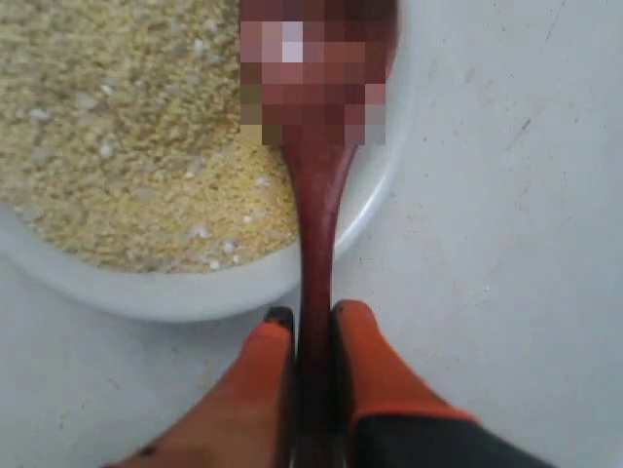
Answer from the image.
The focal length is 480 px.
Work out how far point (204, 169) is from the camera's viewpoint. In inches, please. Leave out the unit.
5.3
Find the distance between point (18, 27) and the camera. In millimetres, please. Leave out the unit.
99
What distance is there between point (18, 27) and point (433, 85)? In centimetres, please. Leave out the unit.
18.3
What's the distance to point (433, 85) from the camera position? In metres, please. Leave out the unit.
0.235
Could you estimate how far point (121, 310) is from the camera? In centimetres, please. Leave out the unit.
12.0
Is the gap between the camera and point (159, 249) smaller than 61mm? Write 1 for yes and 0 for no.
0
